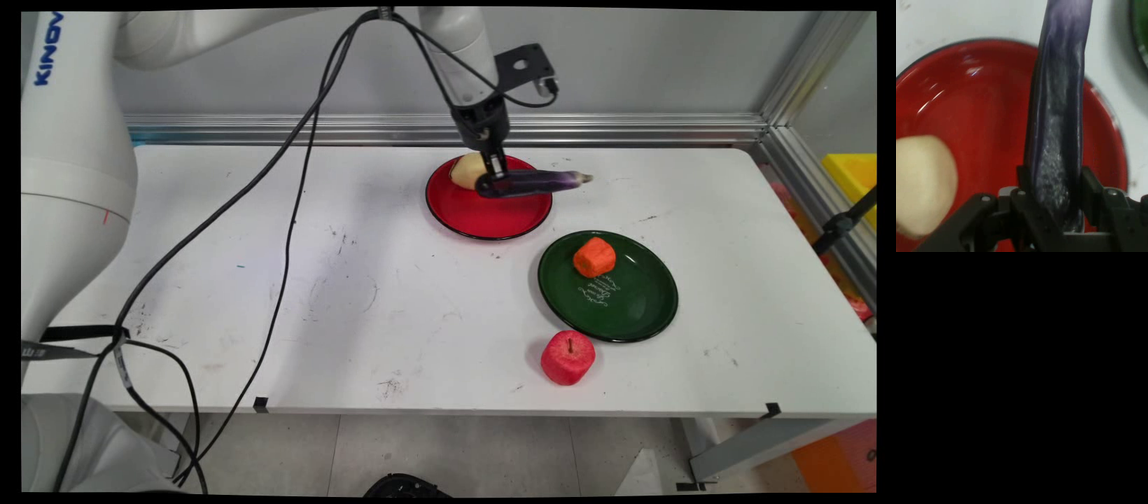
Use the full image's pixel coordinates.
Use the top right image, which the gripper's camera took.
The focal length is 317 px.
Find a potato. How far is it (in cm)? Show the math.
Position in the image: (913, 183)
Endpoints: (910, 137), (919, 238)
Size in the image = sqrt((919 - 910)^2 + (238 - 137)^2) = 101 px
Real size: about 9.0 cm
Depth = focal length * real size / size in the image = 317 * 9.0 / 101 = 28.2 cm
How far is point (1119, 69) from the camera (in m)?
0.31
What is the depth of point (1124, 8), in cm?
31.0
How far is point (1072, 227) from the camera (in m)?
0.17
